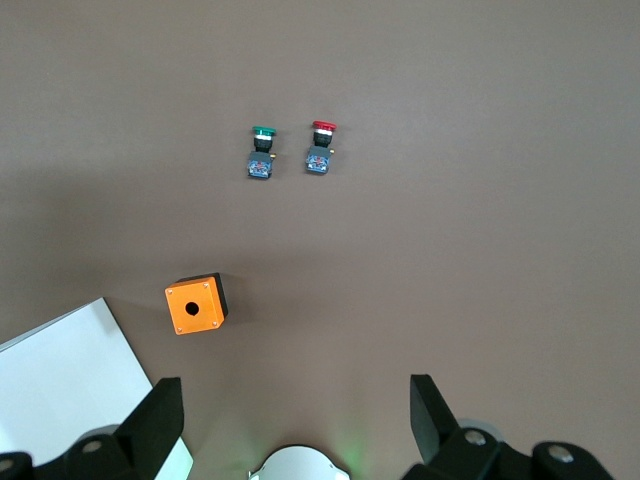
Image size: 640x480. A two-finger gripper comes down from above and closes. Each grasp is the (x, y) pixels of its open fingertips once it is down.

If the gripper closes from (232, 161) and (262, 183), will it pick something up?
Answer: No

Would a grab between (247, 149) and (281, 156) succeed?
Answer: Yes

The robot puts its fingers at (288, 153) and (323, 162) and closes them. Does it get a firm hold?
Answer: No

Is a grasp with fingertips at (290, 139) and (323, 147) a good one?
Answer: No

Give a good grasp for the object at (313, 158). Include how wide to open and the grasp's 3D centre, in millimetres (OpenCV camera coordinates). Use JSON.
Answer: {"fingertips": [[305, 144], [338, 150]], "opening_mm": 54, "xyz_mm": [-1, -150, 620]}

